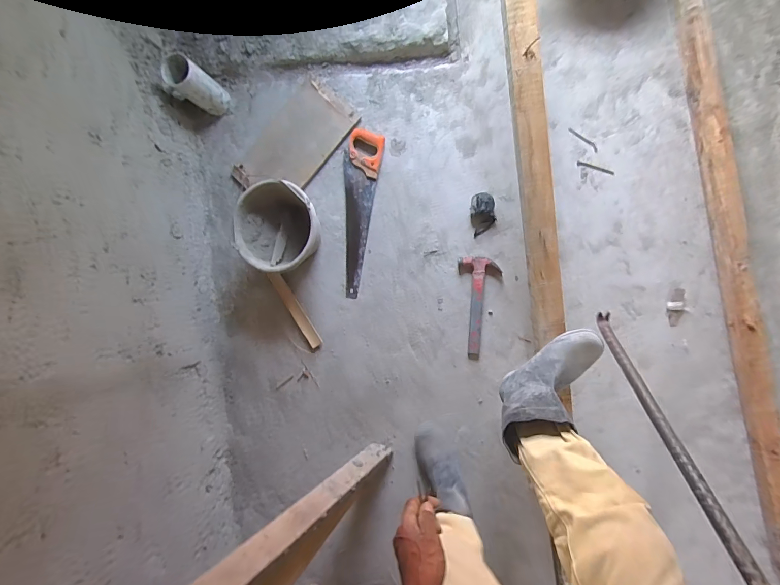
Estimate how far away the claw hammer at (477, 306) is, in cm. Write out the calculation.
Opposite edges: (465, 257), (477, 359)
Real size across the line of sight ≈ 29.9 cm
Size in pixels = sqrt((477 - 465)^2 + (359 - 257)^2) = 103 px
Focal length ≈ 360 px
Distance = focal length * real size / size in pixels = 360 * 29.9 / 103 = 104.5 cm
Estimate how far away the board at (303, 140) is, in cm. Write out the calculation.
Opposite edges: (328, 87), (245, 189)
Real size across the line of sight ≈ 40.3 cm
Size in pixels = sqrt((328 - 245)^2 + (189 - 87)^2) = 132 px
Distance = focal length * real size / size in pixels = 360 * 40.3 / 132 = 109.9 cm
